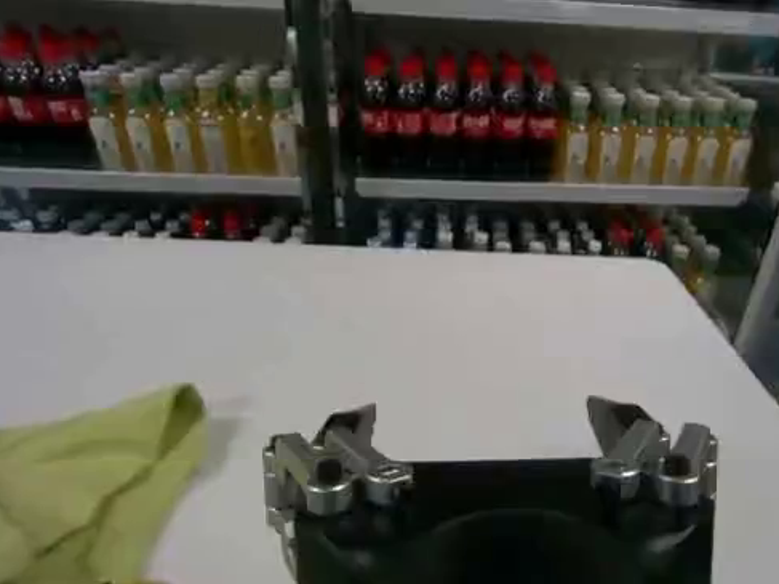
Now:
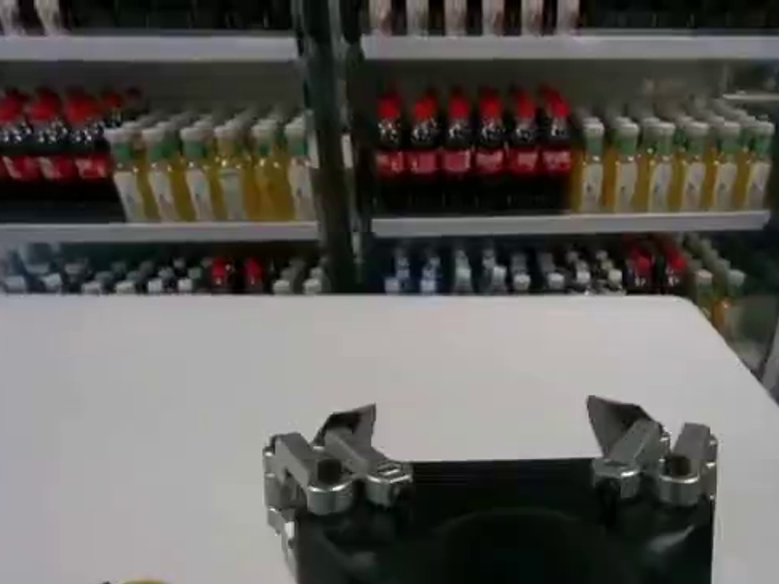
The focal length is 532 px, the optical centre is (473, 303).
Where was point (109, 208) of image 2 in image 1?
[84, 154]
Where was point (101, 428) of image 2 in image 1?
[82, 359]
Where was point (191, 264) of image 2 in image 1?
[168, 217]
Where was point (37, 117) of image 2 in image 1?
[6, 55]
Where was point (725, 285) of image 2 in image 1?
[700, 260]
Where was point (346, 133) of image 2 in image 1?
[332, 88]
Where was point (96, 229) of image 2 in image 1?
[69, 175]
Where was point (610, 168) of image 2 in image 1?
[594, 138]
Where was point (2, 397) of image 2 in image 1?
out of view
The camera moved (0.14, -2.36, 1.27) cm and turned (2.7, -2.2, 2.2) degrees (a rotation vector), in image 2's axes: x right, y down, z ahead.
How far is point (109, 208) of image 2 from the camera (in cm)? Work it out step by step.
Same point in image 1: (84, 154)
Lens distortion: small
Without the rotation = (84, 154) rotated by (-2.7, 2.2, -2.2) degrees = (114, 198)
Disparity in y = 198 − 208 = -10 px
Pixels from centre = 198 − 303 = -105 px
Depth = (focal length × move down − pixels from centre × move ahead) / disparity = (532 × (-2.36) − (-105) × 1.27) / (-10) = (-1255.52 − (-133.35)) / (-10) = -1122.17 / (-10) = 112.2 cm
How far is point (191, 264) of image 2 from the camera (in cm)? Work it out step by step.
Same point in image 1: (168, 217)
Lens distortion: small
Without the rotation = (168, 217) rotated by (-2.7, 2.2, -2.2) degrees = (194, 255)
Disparity in y = 255 − 264 = -9 px, too small to triangulate
Depth by eye ≈ 129.1 cm
